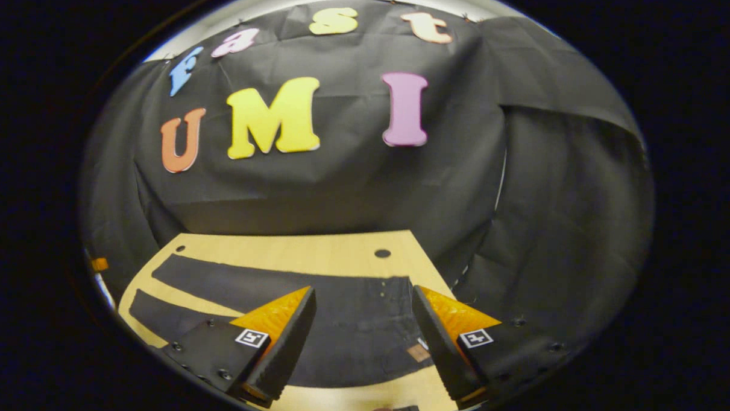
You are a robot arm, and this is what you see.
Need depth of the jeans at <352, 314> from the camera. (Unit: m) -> Approximately 0.362 m.
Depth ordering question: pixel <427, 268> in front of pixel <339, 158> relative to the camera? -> Yes.
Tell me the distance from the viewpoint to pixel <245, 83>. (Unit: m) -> Approximately 0.471 m.
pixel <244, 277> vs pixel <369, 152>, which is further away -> Pixel <369, 152>.
